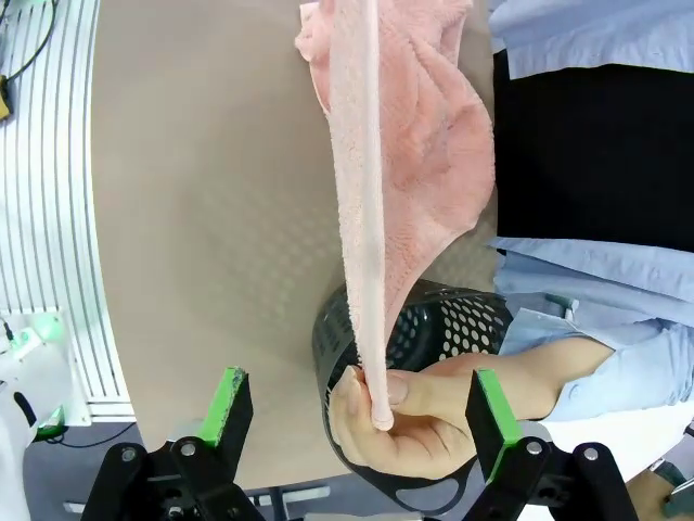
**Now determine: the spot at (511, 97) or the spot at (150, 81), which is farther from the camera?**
spot at (511, 97)

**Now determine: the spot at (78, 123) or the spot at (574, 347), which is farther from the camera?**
spot at (78, 123)

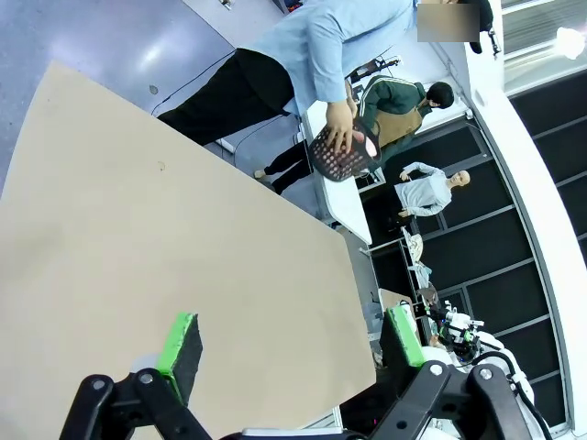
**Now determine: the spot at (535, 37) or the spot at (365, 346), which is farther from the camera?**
spot at (535, 37)

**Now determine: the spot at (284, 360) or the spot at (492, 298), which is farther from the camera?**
spot at (492, 298)

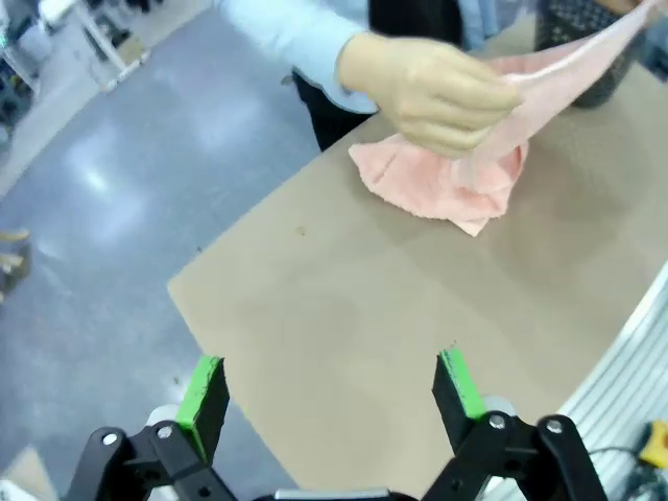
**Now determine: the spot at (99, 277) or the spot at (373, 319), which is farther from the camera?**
spot at (99, 277)

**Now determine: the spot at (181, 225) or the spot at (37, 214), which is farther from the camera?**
spot at (37, 214)

